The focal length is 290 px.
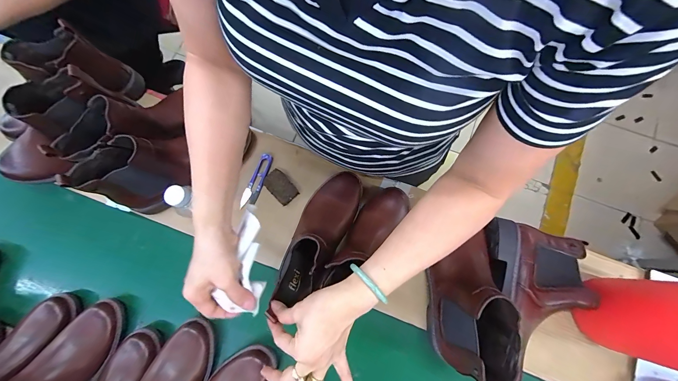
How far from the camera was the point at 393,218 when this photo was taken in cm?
52.3

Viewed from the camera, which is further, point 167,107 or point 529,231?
point 167,107

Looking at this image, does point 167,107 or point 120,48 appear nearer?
point 167,107

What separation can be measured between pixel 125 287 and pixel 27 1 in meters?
0.53

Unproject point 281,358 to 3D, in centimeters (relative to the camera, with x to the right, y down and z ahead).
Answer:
(-10.8, 31.6, 53.9)

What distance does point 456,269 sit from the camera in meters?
0.45

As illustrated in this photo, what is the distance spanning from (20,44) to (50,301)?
449mm

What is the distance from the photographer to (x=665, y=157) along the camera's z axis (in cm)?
129.8

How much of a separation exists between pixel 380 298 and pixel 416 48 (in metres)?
0.25

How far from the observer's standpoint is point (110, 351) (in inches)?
20.86

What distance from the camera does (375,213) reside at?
1.694ft

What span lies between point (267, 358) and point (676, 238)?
5.305 ft

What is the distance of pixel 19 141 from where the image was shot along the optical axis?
51.6cm

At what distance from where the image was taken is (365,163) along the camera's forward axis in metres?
0.45

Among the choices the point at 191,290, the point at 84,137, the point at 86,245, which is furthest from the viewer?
the point at 86,245

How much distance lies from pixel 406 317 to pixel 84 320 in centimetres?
58.7

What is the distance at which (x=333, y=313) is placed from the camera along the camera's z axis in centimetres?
31.5

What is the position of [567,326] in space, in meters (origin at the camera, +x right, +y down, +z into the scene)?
(0.400, 0.238, 0.501)

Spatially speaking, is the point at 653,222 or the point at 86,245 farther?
the point at 653,222

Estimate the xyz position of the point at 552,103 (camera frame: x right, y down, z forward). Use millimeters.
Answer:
(155, -63, 207)

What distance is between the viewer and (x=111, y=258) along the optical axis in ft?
2.02

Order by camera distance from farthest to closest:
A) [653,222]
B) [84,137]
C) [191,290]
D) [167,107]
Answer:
[653,222] > [167,107] > [84,137] > [191,290]

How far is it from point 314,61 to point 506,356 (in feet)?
1.42
